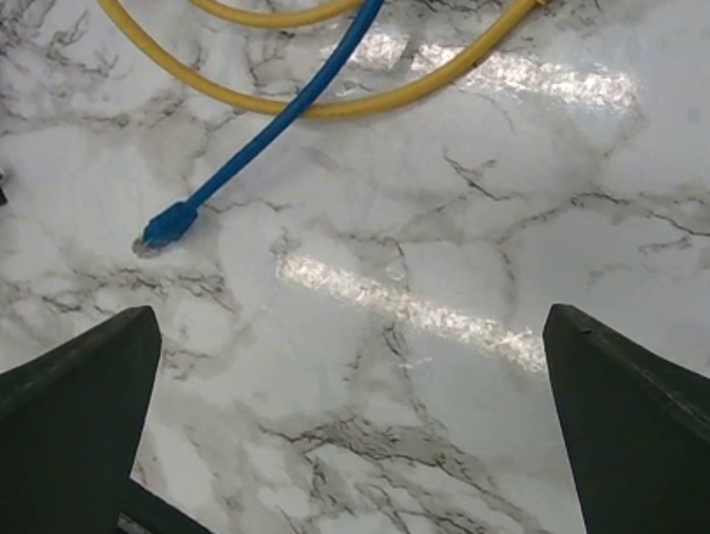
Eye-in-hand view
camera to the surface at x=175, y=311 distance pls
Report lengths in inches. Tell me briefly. The camera sees the surface at x=175, y=311 at a depth of 13 in.
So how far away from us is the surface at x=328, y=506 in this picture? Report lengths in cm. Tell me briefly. Measured from the camera, the surface at x=328, y=506 is 29 cm away.
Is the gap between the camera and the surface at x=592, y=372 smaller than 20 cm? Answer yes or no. yes
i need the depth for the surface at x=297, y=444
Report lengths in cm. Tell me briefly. The distance between the lens and the surface at x=297, y=444 is 30 cm.
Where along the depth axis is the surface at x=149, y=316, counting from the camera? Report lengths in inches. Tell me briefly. The depth of the surface at x=149, y=316 is 6 in.
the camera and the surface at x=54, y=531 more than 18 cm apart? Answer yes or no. no
